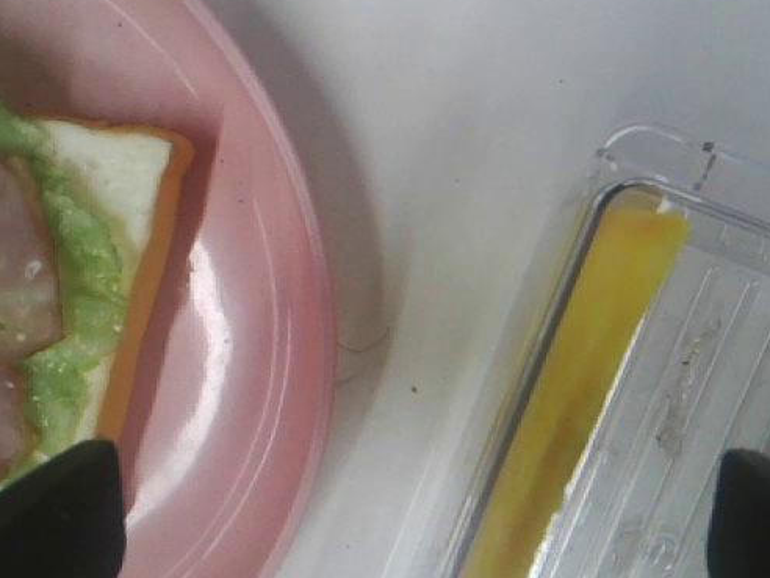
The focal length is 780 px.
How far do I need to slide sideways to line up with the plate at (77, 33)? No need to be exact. left: 8 centimeters
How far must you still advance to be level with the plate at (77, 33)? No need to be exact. 9 centimeters
